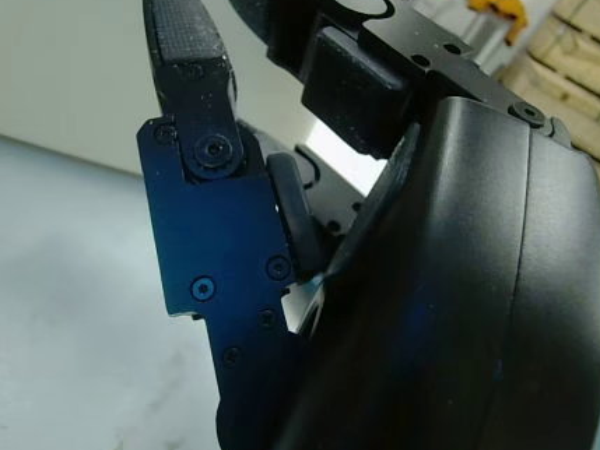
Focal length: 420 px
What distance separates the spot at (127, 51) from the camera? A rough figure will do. 25 centimetres.
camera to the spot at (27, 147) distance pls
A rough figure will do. 29 centimetres.
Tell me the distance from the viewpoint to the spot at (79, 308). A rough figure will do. 24 centimetres.
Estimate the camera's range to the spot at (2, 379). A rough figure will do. 20 centimetres.
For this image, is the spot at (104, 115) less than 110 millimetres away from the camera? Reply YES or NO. NO.
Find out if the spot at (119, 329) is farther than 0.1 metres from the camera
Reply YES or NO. YES.
